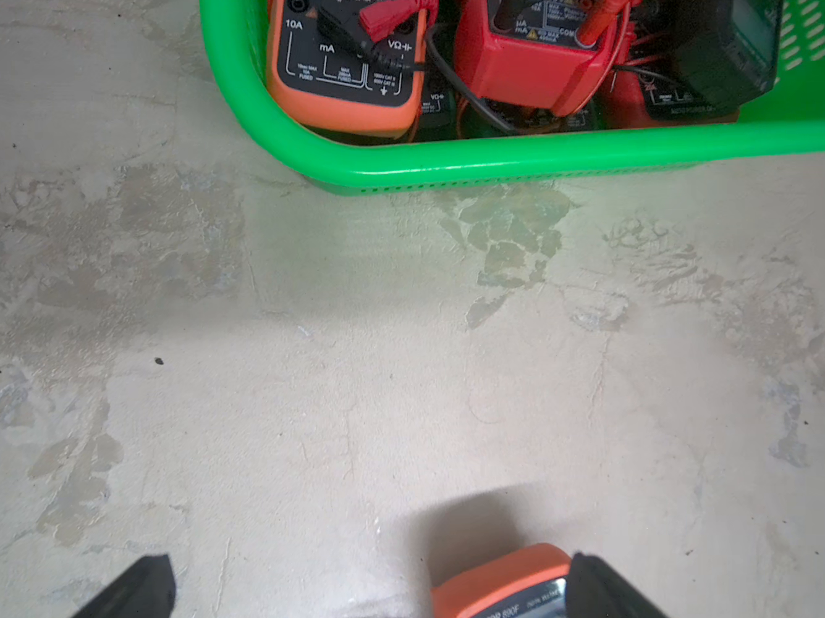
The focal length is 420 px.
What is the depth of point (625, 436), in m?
0.275
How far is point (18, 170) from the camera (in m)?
0.236
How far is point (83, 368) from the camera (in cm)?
23.0
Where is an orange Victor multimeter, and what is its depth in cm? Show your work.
Position in the image: (343, 91)
Edges: (267, 55), (423, 60)
Span in the image = sqrt((423 - 267)^2 + (60 - 55)^2) = 156 px
Actual span ≈ 7.0 cm
Distance = focal length * actual span / span in the image = 420 * 7.0 / 156 = 18.8 cm
